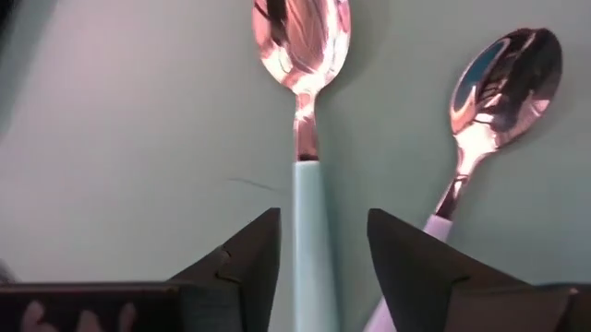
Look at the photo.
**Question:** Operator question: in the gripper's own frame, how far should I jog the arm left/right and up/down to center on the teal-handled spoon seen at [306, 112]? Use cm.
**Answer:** 0.7 centimeters to the left / 3.5 centimeters up.

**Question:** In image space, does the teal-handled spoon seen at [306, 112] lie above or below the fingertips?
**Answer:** Above.

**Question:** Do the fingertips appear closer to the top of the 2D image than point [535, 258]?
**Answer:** Yes.

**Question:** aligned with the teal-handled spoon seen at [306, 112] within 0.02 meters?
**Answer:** No.

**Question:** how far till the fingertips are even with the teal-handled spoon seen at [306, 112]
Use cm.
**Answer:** Around 2.8 centimeters.

